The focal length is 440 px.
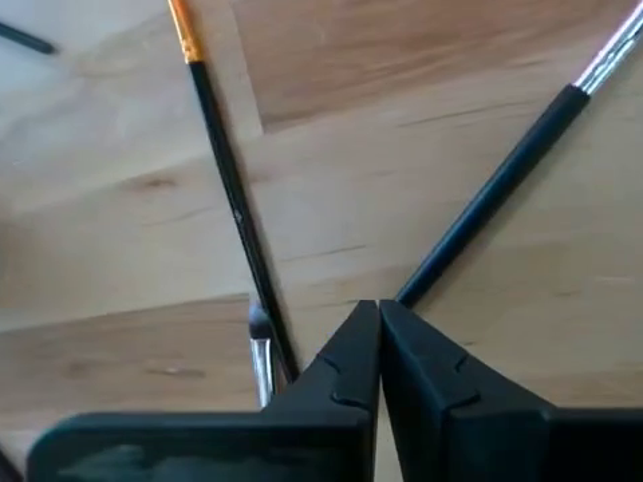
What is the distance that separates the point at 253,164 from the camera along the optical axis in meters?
0.129

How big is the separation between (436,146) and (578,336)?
5.9 cm

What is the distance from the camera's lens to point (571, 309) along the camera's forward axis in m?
0.104

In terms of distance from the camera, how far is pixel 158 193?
0.144 metres

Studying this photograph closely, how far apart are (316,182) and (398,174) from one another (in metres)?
0.023

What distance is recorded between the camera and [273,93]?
12.3 cm

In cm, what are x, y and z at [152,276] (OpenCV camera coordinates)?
(-5.8, 1.2, 15.1)

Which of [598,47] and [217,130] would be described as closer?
[598,47]

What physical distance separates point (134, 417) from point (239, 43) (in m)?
0.114

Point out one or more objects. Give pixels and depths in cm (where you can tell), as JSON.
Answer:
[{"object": "orange band", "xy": [186, 32]}, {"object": "thin dark paintbrush", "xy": [516, 159], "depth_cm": 10.1}]

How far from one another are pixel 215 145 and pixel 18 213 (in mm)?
95

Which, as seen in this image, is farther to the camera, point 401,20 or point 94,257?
point 94,257

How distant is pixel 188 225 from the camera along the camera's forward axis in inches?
5.58

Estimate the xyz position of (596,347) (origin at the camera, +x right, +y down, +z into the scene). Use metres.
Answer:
(0.068, 0.026, 0.103)

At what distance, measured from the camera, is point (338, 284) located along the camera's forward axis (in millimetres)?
126

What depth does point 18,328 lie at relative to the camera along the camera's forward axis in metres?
0.183

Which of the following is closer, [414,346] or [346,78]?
[414,346]

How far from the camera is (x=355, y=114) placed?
0.116 meters
